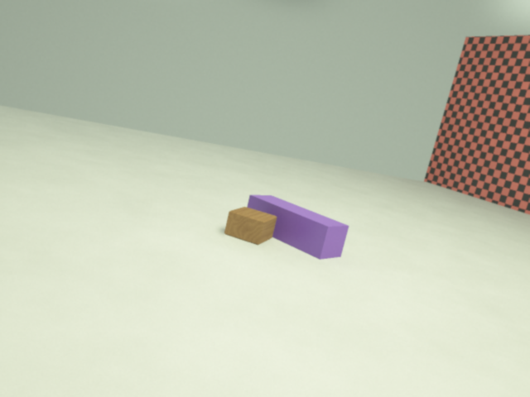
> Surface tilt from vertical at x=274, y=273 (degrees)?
90 deg
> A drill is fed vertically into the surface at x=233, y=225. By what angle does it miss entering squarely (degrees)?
90 deg
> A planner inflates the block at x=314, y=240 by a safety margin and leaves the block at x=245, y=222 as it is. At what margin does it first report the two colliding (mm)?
5mm
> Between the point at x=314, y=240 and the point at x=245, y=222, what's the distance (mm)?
56mm
